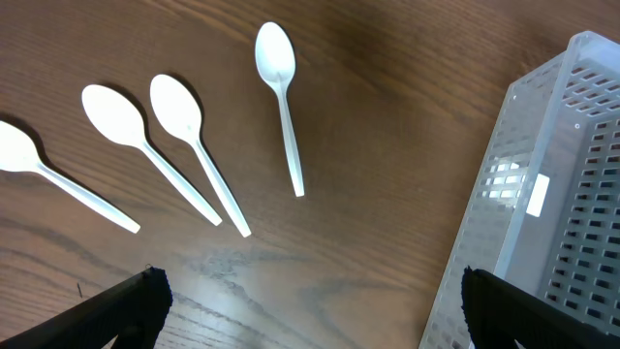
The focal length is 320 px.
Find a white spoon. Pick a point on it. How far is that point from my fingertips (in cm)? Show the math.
Where the fingertips would meet: pixel (309, 286), depth ≈ 9.5 cm
White spoon: pixel (114, 116), depth ≈ 28.5 cm
Ahead = object depth - fingertip depth = 28.5 - 9.5 = 19.0 cm
Right of the fingertips ≈ -18.0 cm
Down from the fingertips ≈ -8.7 cm
Straight-line distance = sqrt(ahead^2 + right^2 + down^2) = sqrt(19.0^2 + (-18.0)^2 + (-8.7)^2) = 27.6 cm
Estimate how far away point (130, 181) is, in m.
0.291
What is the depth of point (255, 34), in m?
0.313
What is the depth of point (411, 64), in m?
0.330
